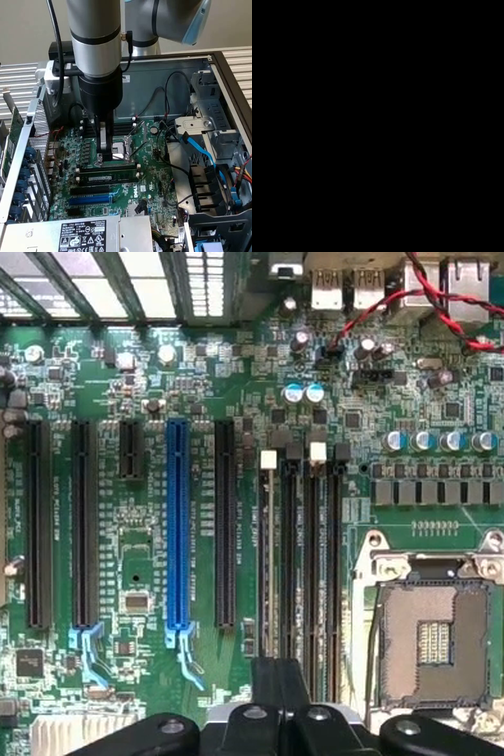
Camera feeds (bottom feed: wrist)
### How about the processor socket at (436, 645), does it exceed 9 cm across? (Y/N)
N.

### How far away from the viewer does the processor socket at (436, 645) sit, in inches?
Approximately 9.1 in.

